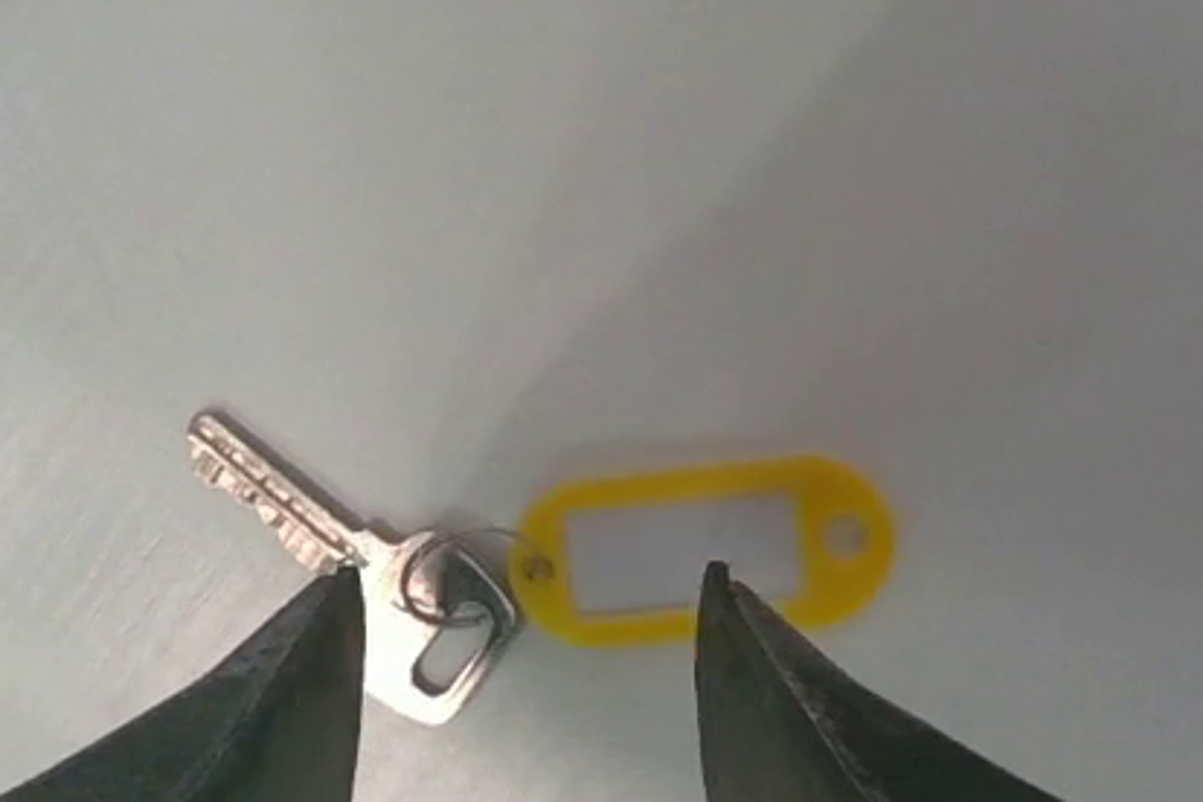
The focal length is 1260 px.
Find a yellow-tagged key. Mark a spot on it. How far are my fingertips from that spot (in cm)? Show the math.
Where the fingertips would meet: at (525, 604), depth ≈ 14.9 cm
Yellow-tagged key: at (617, 547), depth ≈ 16.6 cm
Forward = object depth - fingertip depth = 16.6 - 14.9 = 1.7 cm
Right of the fingertips ≈ 1.2 cm
Down from the fingertips ≈ -0.6 cm
Distance = √(forward² + right² + down²) = √(1.7² + 1.2² + (-0.6)²) = 2.2 cm
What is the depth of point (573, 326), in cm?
16.4
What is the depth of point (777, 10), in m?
0.156
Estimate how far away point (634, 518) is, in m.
0.165
